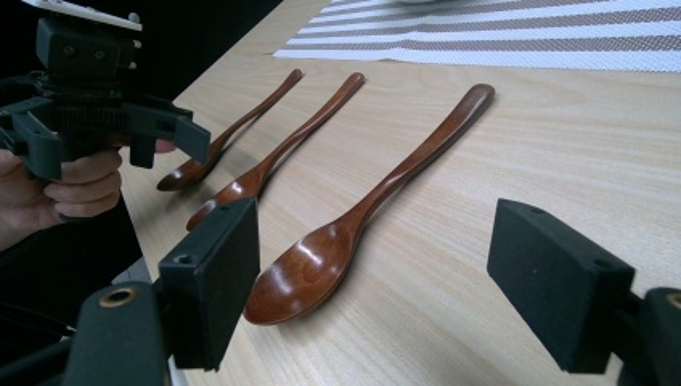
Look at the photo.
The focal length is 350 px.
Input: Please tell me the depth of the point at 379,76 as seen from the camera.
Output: ~28.7 centimeters
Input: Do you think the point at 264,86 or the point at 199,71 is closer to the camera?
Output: the point at 264,86
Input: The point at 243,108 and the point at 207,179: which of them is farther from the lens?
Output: the point at 243,108
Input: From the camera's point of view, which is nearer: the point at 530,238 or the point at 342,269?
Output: the point at 530,238
